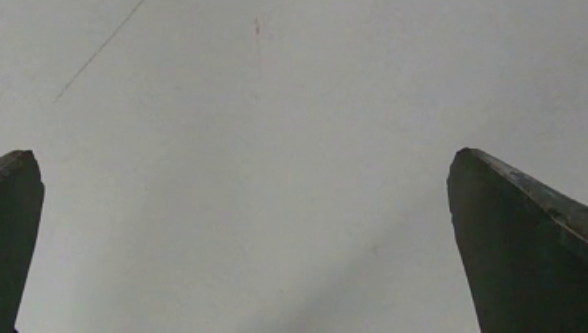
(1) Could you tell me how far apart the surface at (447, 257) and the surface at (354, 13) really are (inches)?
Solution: Roughly 3.6 in.
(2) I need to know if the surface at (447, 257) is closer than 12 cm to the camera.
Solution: No.
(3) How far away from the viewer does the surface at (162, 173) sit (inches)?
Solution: Roughly 10.8 in.
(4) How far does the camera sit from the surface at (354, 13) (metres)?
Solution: Roughly 0.241 m.
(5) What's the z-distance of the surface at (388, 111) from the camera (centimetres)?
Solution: Roughly 24.8 cm.
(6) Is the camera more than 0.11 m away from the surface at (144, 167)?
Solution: Yes.
